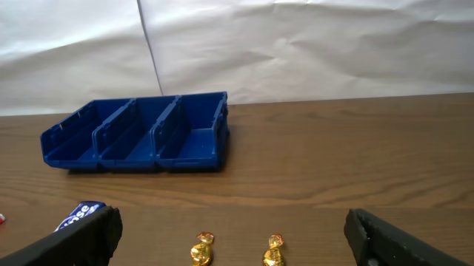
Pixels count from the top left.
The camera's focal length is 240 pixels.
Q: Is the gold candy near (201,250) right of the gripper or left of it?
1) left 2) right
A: 1)
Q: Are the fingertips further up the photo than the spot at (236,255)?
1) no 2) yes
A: 2)
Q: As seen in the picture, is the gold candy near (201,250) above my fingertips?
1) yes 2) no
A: 2)
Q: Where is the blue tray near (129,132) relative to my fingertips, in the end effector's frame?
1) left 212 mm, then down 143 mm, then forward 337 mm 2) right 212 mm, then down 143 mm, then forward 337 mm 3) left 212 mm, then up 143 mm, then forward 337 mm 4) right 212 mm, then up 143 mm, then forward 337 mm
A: 1)
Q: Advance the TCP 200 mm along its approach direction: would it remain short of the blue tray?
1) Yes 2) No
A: 1)
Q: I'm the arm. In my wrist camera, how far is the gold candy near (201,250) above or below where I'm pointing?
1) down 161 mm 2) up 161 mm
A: 1)
